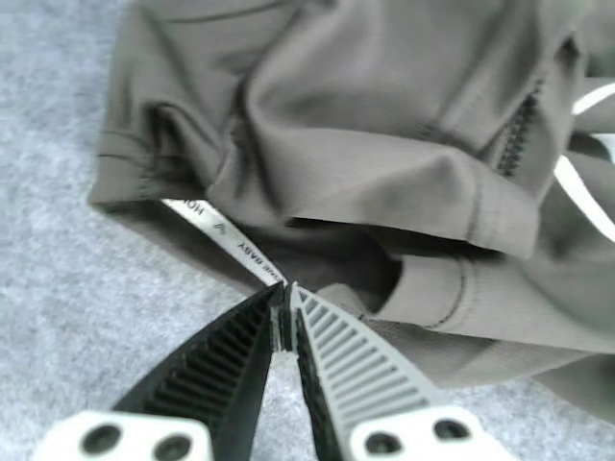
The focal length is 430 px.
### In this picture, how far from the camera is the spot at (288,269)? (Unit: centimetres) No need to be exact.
About 17 centimetres.

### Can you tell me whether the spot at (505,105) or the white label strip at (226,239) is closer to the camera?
The spot at (505,105).

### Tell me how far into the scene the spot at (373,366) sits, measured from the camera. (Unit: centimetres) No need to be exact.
About 9 centimetres.

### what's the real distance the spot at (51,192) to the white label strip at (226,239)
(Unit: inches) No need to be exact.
About 3 inches.

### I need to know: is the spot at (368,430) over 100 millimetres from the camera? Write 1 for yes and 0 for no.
0

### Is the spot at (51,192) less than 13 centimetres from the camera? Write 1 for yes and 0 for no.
0

